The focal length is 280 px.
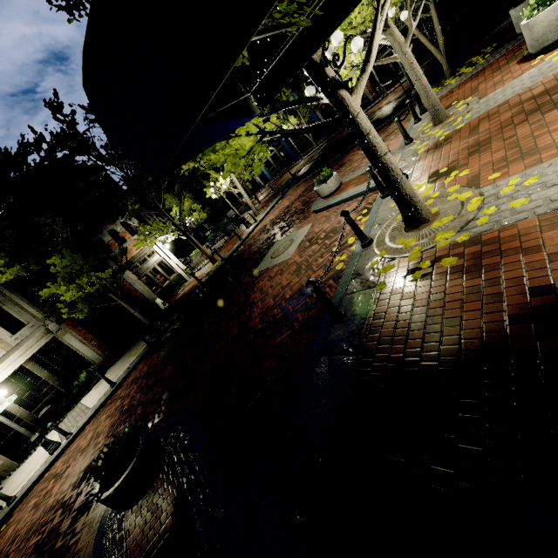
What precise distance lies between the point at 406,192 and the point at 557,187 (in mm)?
1788

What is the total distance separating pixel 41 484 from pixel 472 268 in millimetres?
12719

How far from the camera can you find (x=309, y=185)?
1619 cm

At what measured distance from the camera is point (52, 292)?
10906mm

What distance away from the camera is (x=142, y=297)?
664 inches

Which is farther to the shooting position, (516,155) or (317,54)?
(516,155)

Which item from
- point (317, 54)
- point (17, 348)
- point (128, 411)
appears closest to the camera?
point (317, 54)

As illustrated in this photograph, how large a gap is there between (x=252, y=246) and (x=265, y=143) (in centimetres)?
983

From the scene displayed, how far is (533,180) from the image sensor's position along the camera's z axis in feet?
12.4

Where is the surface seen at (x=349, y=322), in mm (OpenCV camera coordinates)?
(1058, 651, 4207)

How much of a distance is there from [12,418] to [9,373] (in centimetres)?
193

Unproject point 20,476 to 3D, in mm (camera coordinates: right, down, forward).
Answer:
(-9584, 7321, 10344)

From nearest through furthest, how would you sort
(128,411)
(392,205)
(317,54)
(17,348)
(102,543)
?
(317,54) → (102,543) → (392,205) → (128,411) → (17,348)

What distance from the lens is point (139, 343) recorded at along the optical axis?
1418 cm

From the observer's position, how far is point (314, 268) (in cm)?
694

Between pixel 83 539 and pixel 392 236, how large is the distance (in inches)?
304

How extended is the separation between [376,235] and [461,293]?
2.64m

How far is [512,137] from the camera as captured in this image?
5.09 metres

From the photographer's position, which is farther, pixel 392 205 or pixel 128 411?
pixel 128 411

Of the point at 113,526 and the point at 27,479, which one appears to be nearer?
the point at 113,526

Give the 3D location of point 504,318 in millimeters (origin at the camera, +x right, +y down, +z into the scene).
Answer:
(2185, 385, 2705)

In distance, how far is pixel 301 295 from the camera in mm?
6312

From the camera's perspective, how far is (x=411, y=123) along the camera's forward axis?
416 inches
